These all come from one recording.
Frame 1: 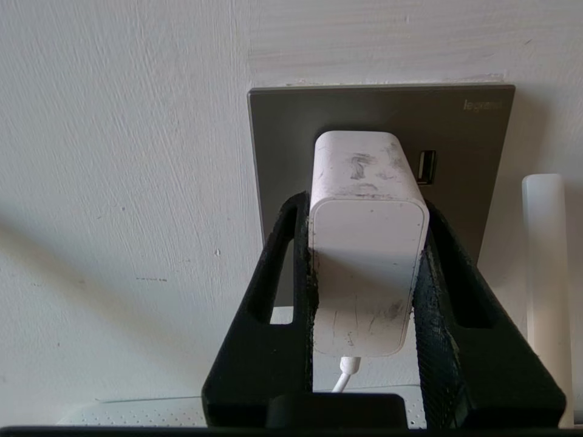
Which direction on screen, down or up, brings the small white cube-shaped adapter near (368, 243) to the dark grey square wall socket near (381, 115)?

up

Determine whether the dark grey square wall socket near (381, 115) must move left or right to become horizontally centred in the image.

left

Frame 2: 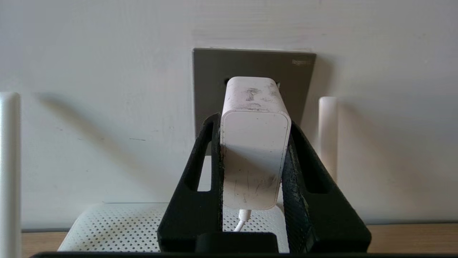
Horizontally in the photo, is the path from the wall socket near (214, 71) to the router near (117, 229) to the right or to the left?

left

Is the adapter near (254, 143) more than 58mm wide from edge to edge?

no

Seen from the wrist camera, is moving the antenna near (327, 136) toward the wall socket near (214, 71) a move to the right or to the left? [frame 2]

left

